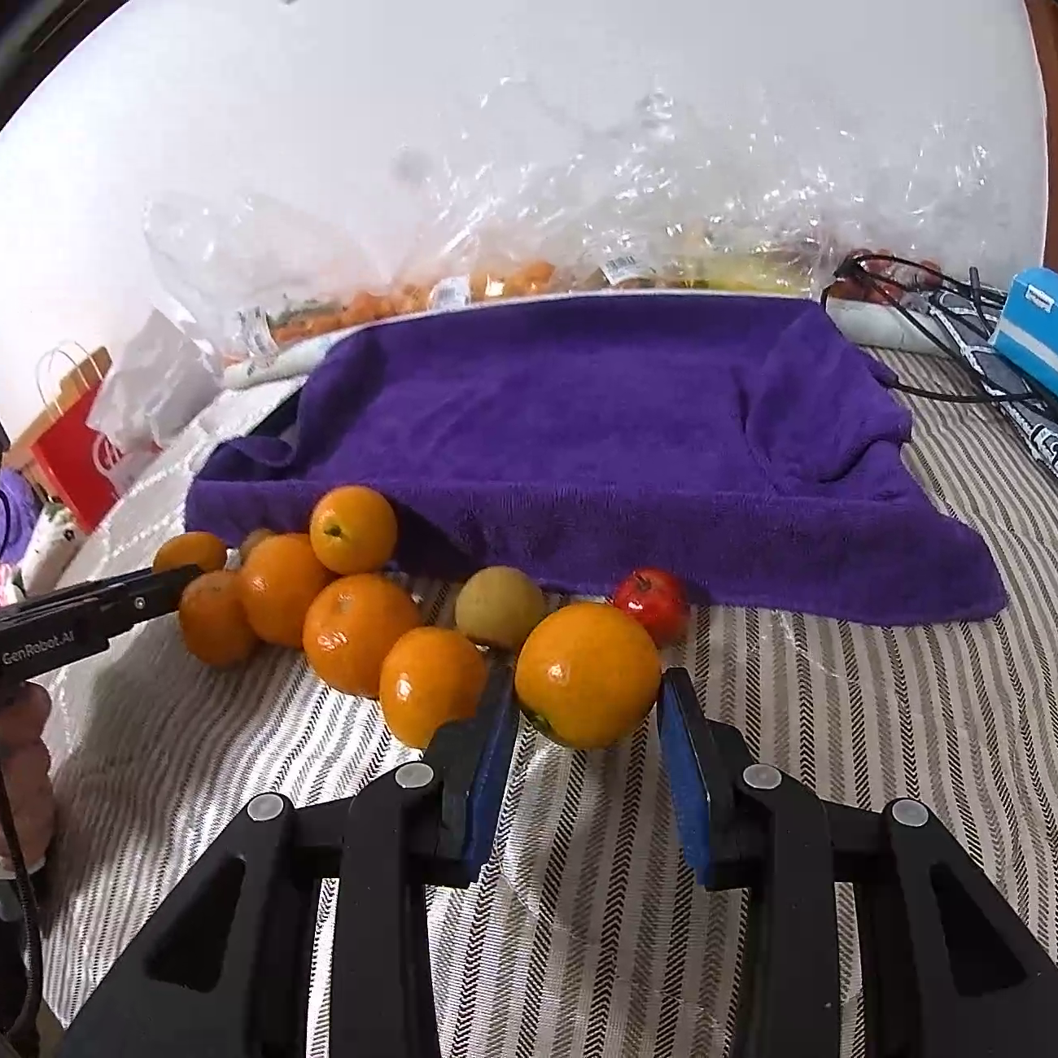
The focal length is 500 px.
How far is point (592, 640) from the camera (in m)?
0.10
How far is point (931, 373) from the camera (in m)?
0.26
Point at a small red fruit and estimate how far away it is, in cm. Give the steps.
Position in the image: (650, 596)
Edge pixels: (628, 576), (685, 629)
Span in pixels = sqrt((685 - 628)**2 + (629 - 576)**2) = 78 px
Physical span ~ 2.3 cm
Distance from the camera = focal length * physical span / span in pixels = 500 * 2.3 / 78 = 14.7 cm
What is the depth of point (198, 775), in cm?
12.9
